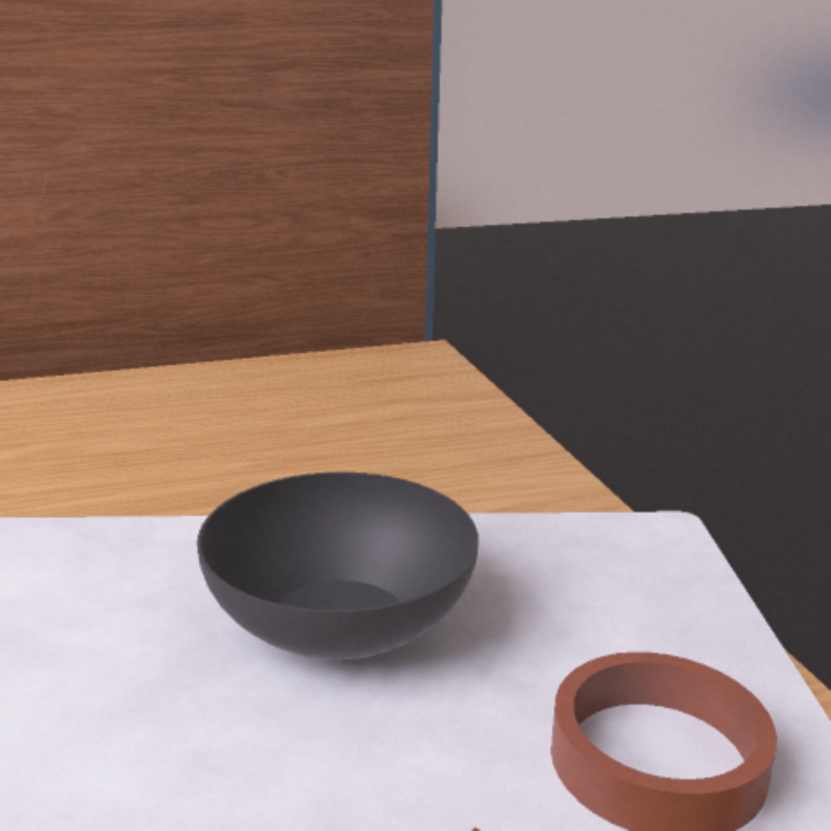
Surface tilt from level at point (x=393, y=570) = 39 degrees
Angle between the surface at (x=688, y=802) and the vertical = 2 degrees
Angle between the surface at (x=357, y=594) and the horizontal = 0 degrees
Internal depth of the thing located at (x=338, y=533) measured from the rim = 2.0 inches
